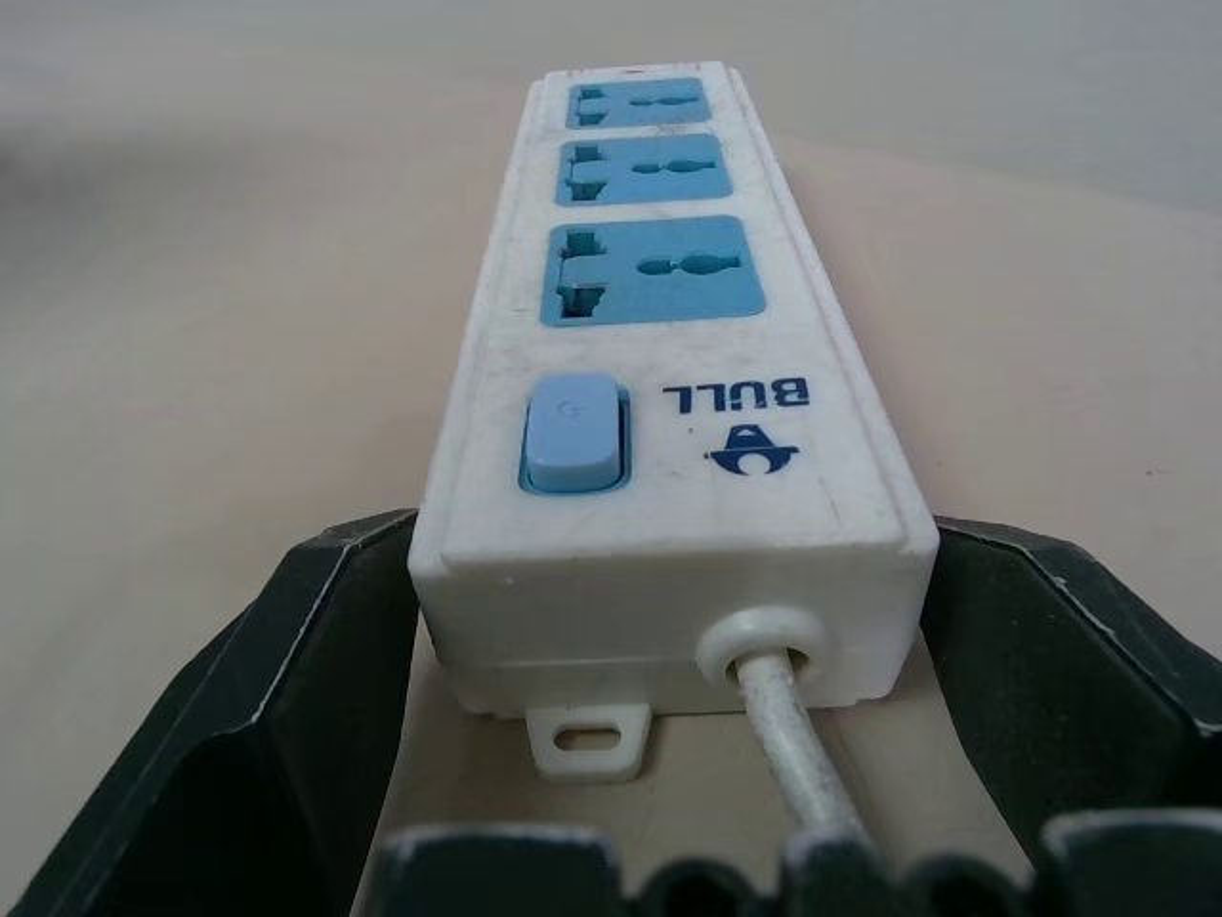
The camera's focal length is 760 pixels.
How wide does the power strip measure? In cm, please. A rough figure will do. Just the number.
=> 6
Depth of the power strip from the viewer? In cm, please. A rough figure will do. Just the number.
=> 8
